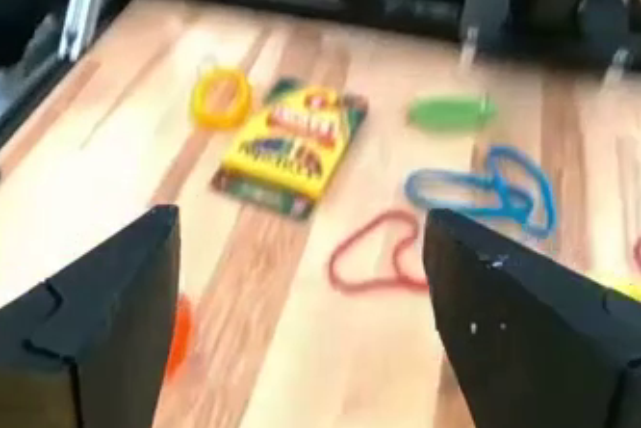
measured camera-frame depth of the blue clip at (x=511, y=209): 387 mm
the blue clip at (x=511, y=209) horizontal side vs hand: right
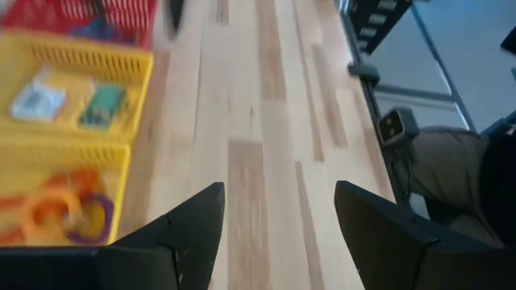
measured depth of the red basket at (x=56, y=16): 362 mm
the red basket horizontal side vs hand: left
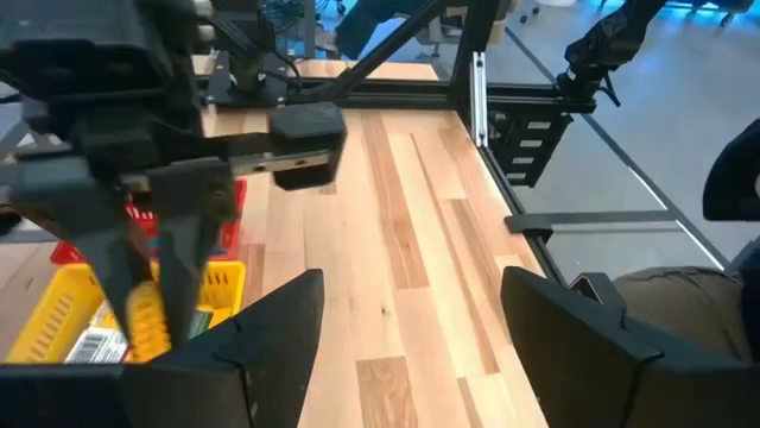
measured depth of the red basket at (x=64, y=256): 332 mm
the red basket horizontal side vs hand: left
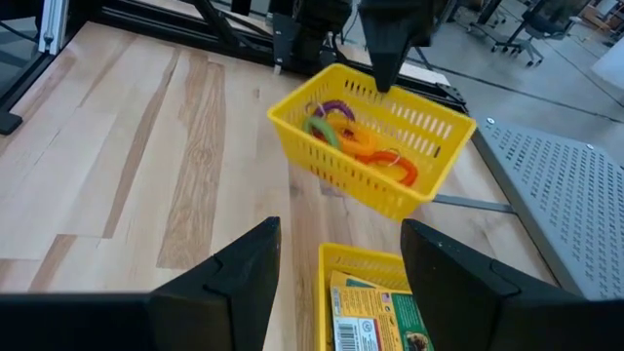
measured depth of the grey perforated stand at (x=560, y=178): 335 mm
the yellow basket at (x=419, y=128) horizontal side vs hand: right
